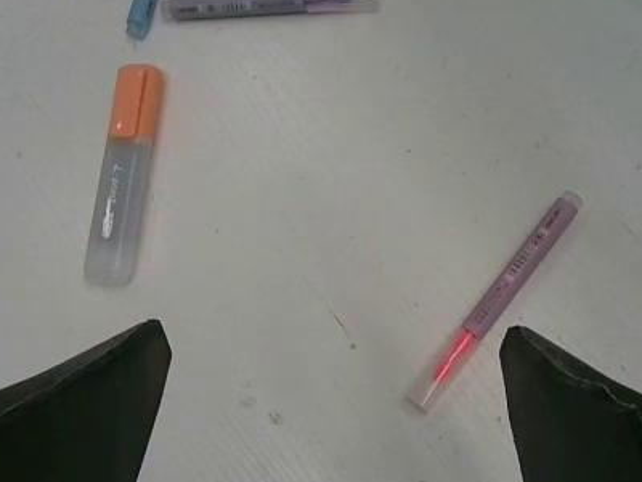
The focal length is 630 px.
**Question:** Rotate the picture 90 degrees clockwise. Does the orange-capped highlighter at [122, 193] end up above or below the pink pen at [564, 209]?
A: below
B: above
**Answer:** B

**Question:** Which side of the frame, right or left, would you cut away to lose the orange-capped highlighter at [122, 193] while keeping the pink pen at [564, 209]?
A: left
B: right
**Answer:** A

